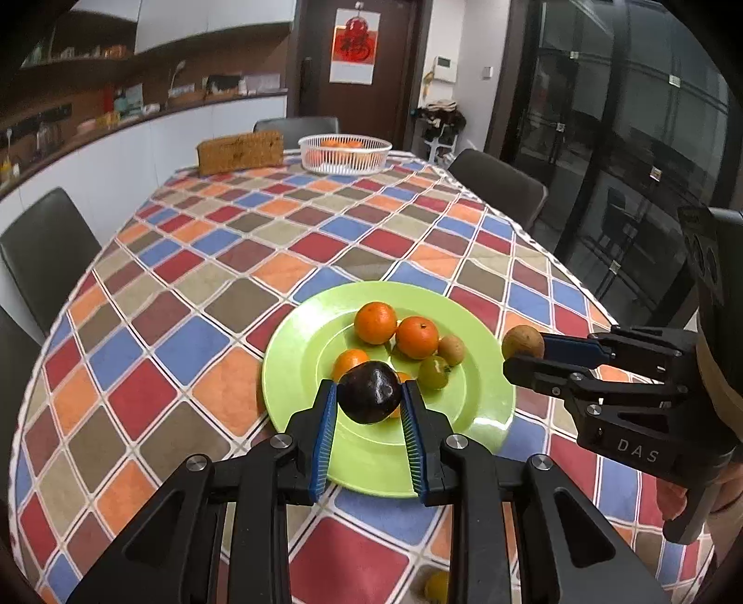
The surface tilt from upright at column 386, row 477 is 74 degrees.
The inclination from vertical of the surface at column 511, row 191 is 28 degrees.
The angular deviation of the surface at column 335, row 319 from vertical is 67 degrees.
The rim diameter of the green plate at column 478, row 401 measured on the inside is 20 centimetres.
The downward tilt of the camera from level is 41 degrees.
